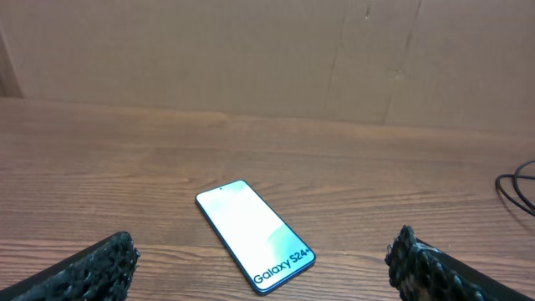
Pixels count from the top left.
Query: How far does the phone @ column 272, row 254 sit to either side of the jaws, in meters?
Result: Right by 0.004m.
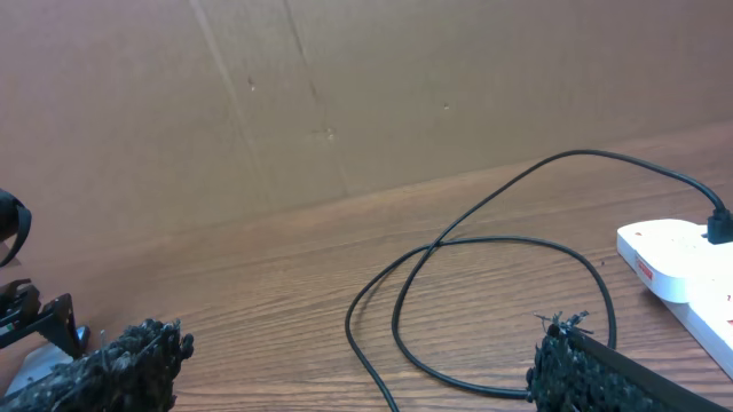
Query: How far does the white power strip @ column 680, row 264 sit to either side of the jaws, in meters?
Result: Right by 0.226m.
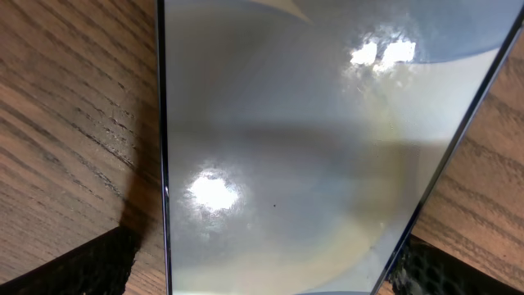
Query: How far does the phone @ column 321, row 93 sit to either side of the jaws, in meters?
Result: Right by 0.017m.
